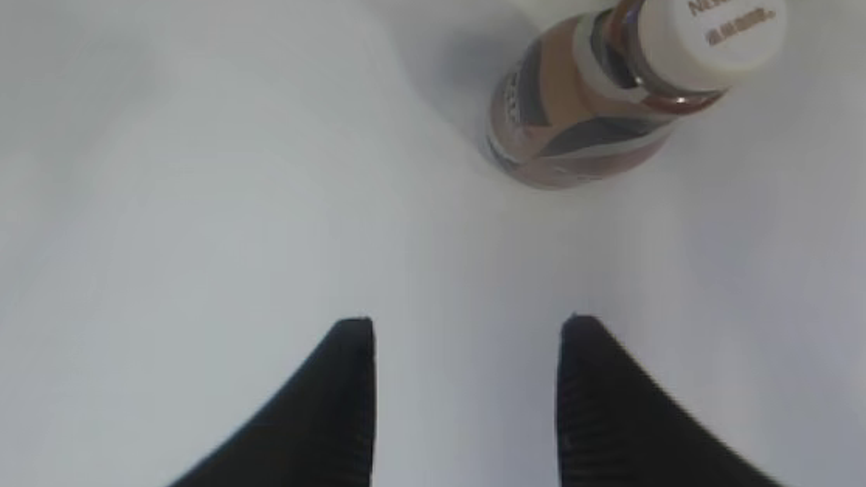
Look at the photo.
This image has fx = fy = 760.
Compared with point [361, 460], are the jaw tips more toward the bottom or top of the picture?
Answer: top
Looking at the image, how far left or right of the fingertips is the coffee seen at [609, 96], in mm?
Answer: 42 mm right
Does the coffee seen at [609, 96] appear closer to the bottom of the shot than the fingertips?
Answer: no
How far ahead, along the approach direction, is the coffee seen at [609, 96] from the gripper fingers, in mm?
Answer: 114 mm
